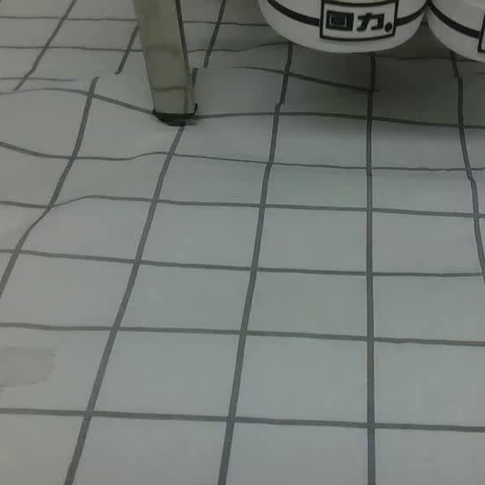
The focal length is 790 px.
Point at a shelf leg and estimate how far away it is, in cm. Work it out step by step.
Location: (168, 62)
Opposite edges: (145, 64), (188, 57)
Size in pixels = √((188 − 145)² + (64 − 57)²) = 44 px
True size ≈ 2.1 cm
Distance = focal length × true size ÷ size in pixels = 790 × 2.1 ÷ 44 = 37.7 cm
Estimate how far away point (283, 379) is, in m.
0.284
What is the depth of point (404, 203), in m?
0.359
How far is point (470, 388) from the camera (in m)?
0.283
